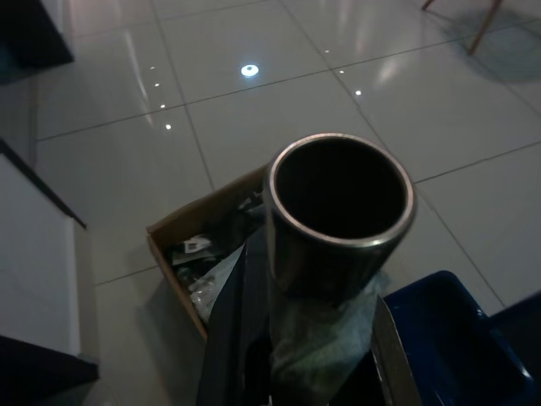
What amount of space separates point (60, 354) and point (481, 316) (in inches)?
31.07

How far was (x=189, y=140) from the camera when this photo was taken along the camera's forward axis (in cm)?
105.0

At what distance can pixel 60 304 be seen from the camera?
2.248 ft

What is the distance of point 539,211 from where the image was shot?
0.923 m

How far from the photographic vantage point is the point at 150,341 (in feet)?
2.518

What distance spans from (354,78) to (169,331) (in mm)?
1014

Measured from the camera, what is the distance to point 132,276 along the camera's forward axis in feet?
2.738

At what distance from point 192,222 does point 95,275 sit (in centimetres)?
29.7

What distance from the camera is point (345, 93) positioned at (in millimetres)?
1167

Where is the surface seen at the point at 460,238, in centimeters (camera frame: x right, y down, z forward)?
(50.2, 8.6, 88.8)

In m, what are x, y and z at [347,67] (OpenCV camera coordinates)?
(0.286, -0.507, 1.240)

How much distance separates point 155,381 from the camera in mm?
733

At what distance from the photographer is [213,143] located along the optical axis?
1047 mm

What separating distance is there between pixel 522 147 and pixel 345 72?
62.3 centimetres

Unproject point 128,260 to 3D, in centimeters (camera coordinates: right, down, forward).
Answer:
(-35.8, 13.8, 85.4)

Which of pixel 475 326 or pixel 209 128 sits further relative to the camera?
pixel 209 128

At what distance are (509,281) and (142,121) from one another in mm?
1135

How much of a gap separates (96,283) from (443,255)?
2.856ft

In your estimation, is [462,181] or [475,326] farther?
[462,181]

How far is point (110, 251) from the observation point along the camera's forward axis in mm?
863

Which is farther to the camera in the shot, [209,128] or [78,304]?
[209,128]
